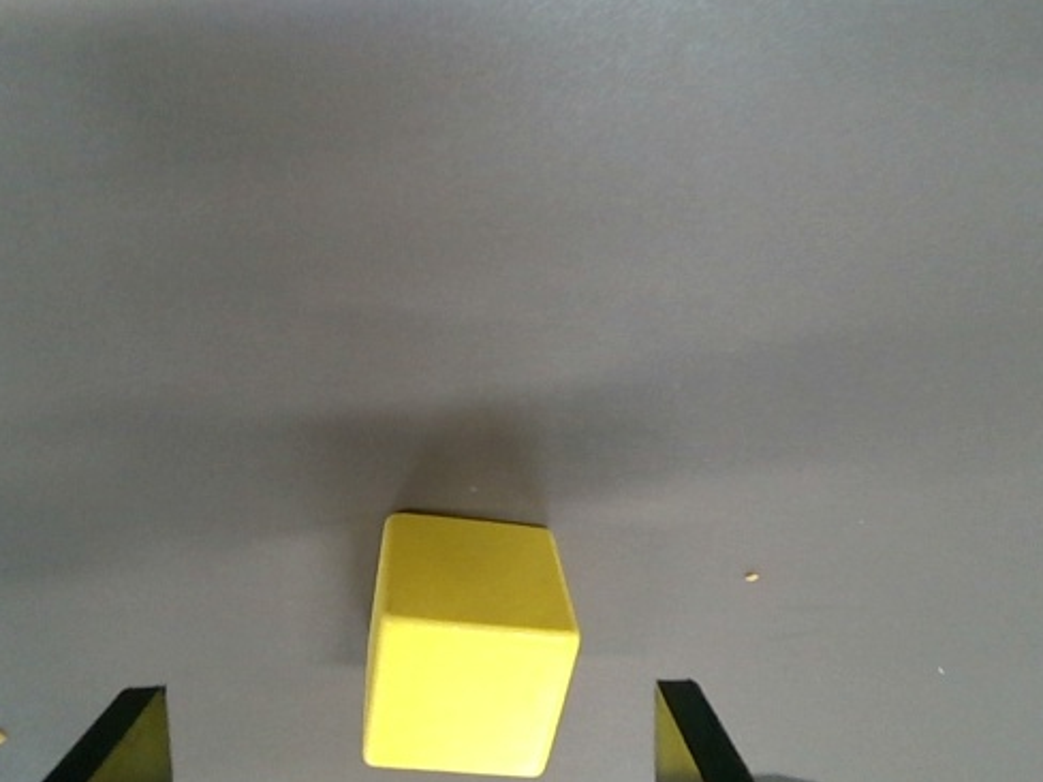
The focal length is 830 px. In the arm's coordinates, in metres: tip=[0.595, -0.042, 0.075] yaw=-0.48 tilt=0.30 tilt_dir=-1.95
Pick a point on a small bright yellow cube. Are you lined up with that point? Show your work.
Small bright yellow cube: pixel (473, 618)
Where the gripper would land: (417, 491)
Offset right in the picture ~ 0.014 m
Offset up in the picture ~ -0.011 m
Picture right, in the arm's axes = (cos(yaw), sin(yaw)) = (cos(-0.48), sin(-0.48)) = (0.887, -0.462)
Picture up, in the arm's axes = (-sin(yaw), cos(yaw)) = (0.462, 0.887)
Move = offset right * picture right + offset up * picture up = 0.014 * (0.887, -0.462) + (-0.011) * (0.462, 0.887) = (0.007, -0.016) m
Target = tip + move = (0.595, -0.042) + (0.007, -0.016) = (0.602, -0.058) m
Distance to move = sqrt(0.007**2 + (-0.016)**2) = 0.017 m
Lined up (within 0.02 m)? 0.017 < 0.02, so yes
